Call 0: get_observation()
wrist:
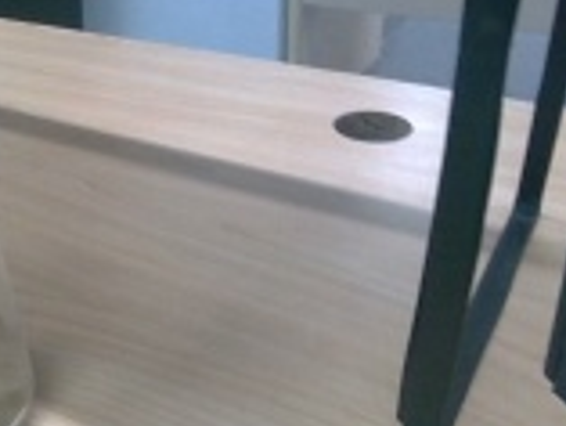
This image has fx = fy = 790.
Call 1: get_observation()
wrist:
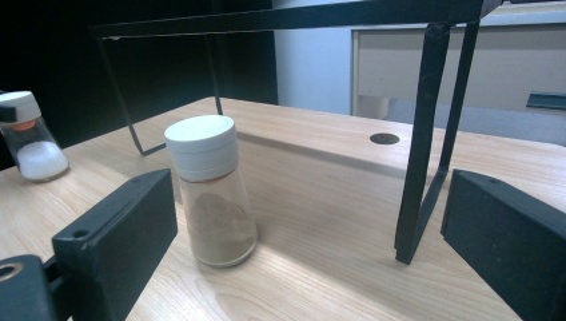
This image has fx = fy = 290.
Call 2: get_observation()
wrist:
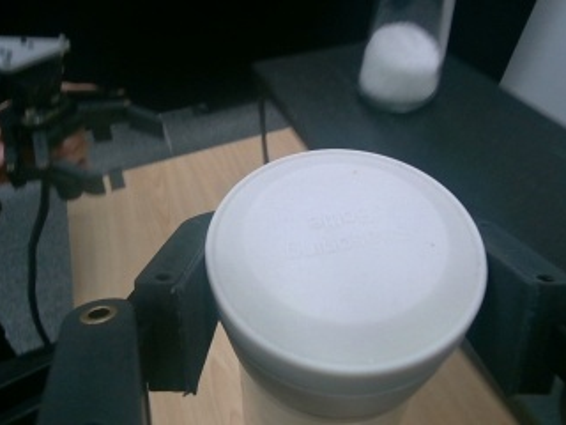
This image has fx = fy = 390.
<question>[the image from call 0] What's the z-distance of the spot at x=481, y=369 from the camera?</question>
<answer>about 39.9cm</answer>
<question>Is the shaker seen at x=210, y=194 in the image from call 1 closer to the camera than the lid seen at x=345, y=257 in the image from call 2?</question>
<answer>no</answer>
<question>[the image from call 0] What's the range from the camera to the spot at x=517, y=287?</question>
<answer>about 46.2cm</answer>
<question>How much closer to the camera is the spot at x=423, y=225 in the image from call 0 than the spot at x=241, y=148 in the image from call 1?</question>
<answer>12.0cm</answer>
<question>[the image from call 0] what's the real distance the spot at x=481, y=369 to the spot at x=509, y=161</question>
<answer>about 23.9cm</answer>
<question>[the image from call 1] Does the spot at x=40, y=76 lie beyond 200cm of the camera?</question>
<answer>no</answer>
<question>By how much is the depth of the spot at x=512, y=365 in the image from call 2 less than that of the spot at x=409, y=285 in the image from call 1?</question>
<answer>20.7cm</answer>
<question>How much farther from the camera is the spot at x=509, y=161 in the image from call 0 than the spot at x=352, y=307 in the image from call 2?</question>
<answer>52.2cm</answer>
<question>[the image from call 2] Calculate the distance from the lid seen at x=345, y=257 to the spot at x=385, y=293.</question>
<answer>about 1.2cm</answer>
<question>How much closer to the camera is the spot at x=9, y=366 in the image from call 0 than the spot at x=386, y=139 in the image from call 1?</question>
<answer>29.9cm</answer>
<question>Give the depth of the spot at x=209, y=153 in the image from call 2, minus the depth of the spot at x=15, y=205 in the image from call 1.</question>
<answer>30.3cm</answer>
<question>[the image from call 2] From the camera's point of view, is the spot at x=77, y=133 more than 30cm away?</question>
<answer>yes</answer>
